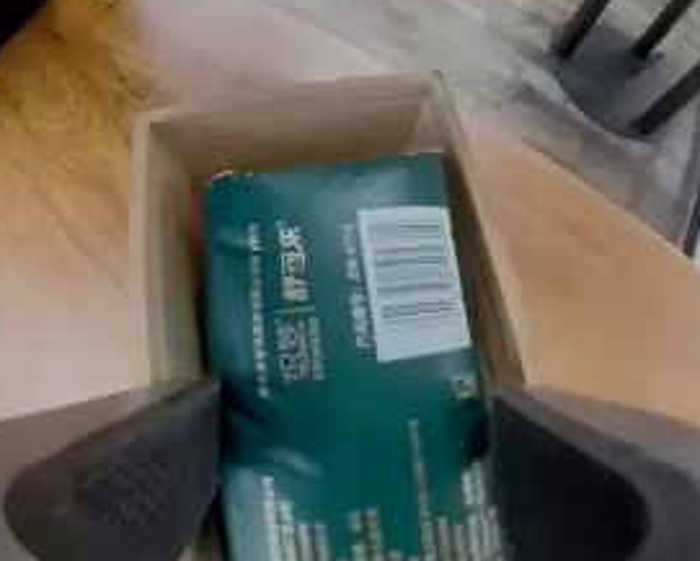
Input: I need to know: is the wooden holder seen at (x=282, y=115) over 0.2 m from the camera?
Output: No
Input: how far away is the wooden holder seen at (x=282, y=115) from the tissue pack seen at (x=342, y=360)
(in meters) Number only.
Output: 0.095
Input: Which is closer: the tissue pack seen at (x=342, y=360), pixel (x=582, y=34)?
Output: tissue pack seen at (x=342, y=360)
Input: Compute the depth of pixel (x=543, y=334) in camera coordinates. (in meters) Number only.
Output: 0.210
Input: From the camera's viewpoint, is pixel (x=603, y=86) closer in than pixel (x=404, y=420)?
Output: No
